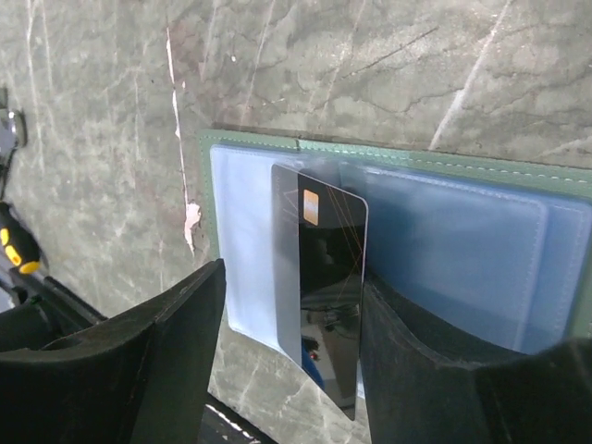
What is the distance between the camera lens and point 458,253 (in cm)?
12.3

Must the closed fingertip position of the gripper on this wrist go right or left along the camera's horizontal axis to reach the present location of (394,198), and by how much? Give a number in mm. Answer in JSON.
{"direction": "right", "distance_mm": 36}

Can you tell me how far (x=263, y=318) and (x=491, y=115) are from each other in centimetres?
13.1

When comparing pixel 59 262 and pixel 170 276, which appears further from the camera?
pixel 59 262

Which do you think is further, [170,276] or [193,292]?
[170,276]

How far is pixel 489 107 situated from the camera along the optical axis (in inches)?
4.28

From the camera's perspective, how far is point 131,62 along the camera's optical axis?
208 mm

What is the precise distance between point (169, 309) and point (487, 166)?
0.094 meters

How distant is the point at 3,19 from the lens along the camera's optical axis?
295mm

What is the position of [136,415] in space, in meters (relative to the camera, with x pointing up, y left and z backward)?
(-0.035, 0.029, -0.074)

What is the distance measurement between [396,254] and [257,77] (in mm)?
87

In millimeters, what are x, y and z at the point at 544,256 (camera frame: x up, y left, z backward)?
(-9, -68, -108)

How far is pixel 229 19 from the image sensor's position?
0.518ft

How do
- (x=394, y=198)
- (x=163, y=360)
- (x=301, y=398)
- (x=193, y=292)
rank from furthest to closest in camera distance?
1. (x=301, y=398)
2. (x=394, y=198)
3. (x=193, y=292)
4. (x=163, y=360)

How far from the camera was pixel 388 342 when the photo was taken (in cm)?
8.9

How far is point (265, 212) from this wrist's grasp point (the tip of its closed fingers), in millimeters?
30

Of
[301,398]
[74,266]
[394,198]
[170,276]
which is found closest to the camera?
[394,198]

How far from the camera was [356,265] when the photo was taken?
13.4 centimetres

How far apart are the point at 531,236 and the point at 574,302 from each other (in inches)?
0.84

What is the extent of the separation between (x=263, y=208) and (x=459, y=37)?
0.096 m

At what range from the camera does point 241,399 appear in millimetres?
242

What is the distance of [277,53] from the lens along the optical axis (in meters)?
0.148

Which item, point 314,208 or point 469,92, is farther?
point 314,208

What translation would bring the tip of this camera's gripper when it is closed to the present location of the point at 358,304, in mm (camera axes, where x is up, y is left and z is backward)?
(-11, -25, 11)

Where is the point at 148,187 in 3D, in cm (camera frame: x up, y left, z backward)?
(2.0, 8.6, -23.6)

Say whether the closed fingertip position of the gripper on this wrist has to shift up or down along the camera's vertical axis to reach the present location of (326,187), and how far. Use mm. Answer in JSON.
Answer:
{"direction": "up", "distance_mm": 29}

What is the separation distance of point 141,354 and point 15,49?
1.056 ft
